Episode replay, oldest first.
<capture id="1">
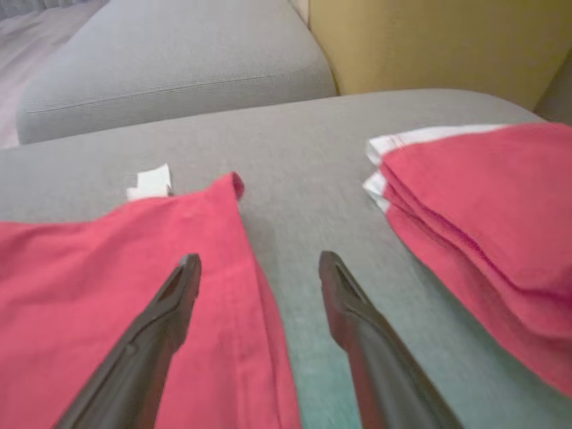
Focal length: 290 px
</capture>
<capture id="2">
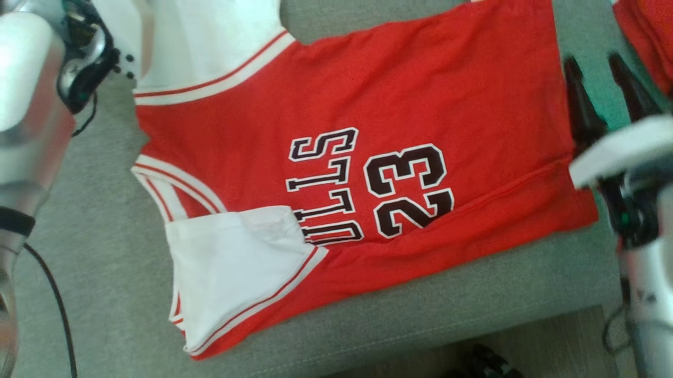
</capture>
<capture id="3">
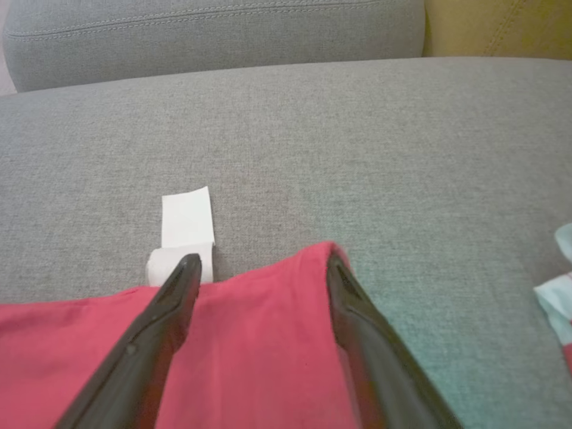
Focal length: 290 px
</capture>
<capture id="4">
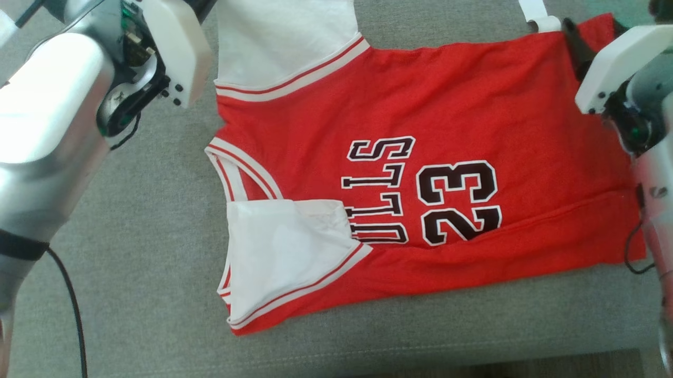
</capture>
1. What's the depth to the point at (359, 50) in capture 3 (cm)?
Depth: 36.7cm.
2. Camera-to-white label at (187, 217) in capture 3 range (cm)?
It's roughly 14.3cm from the lens.
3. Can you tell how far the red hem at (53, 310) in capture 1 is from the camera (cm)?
That's 13.8cm.
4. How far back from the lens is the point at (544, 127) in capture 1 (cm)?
Somewhere near 19.7cm.
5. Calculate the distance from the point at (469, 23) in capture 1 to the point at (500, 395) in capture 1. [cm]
It's about 43.4cm.
